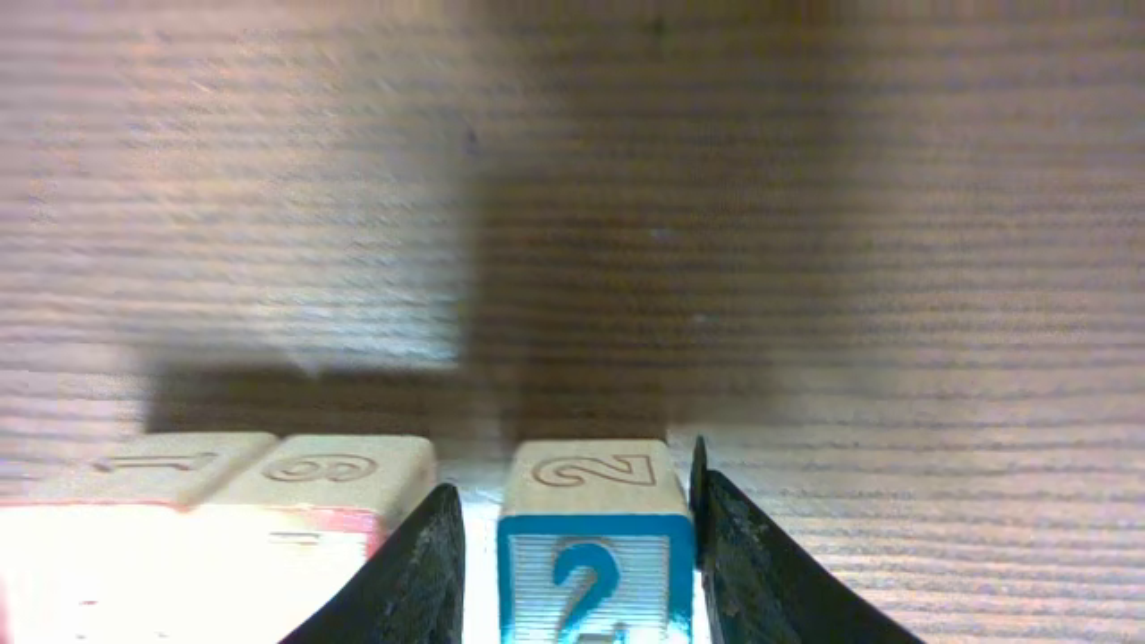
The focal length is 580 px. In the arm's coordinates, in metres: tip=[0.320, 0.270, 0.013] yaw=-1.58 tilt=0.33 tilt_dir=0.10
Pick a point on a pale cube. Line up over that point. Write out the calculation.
Pale cube: pixel (154, 483)
Spot straight below the gripper: (565, 532)
Gap right in the image ≈ -0.065 m
Gap up in the image ≈ 0.008 m
Image right, in the arm's axes = (cos(yaw), sin(yaw)) = (cos(-1.58), sin(-1.58)) = (-0.009, -1.000)
Image up, in the arm's axes = (-sin(yaw), cos(yaw)) = (1.000, -0.009)
Move = gap right · image right + gap up · image up = -0.065 · (-0.009, -1.000) + 0.008 · (1.000, -0.009) = (0.009, 0.065) m
Target = tip + move = (0.320, 0.270) + (0.009, 0.065) = (0.329, 0.335) m
Distance to move = √(0.009² + 0.065²) = 0.066 m
Lined up before moving (within 0.02 m)? 0.066 ≥ 0.02, so no
